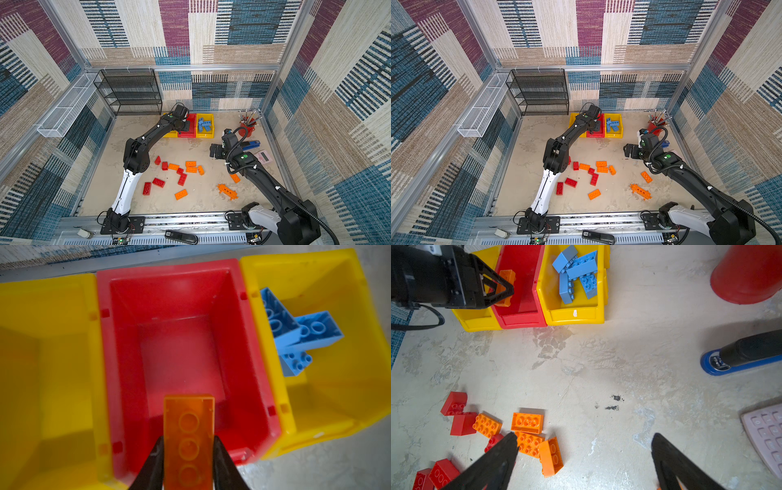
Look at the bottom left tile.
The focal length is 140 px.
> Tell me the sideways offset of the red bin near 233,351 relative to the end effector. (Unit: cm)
4.7 cm right, roughly.
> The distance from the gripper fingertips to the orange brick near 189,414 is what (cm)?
roughly 2.4 cm
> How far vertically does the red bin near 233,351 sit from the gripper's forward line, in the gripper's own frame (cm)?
You need 3.5 cm up.
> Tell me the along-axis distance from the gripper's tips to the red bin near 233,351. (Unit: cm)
About 6.8 cm, forward only.
